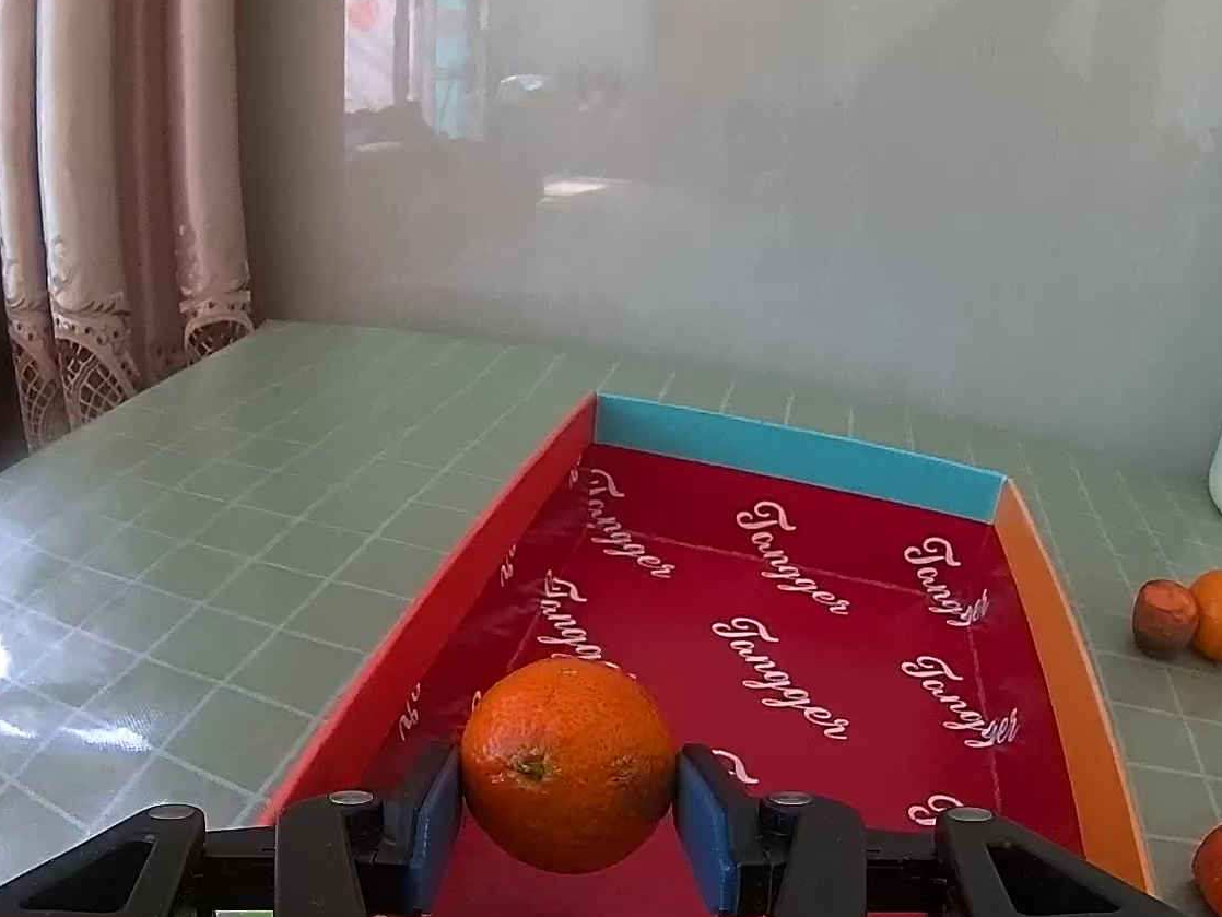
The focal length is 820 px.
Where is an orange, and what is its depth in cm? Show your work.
Position in the image: (567, 750)
Edge pixels: (474, 816), (660, 714)
Apparent span = √((660 - 474)² + (816 - 714)²) = 212 px
Physical span ≈ 3.4 cm
Distance = focal length · physical span / apparent span = 820 · 3.4 / 212 = 13.2 cm
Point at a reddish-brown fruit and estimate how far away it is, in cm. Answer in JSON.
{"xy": [1162, 622], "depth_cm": 26.7}
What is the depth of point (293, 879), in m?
0.08
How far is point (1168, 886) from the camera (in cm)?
18.3
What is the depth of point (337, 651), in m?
0.26
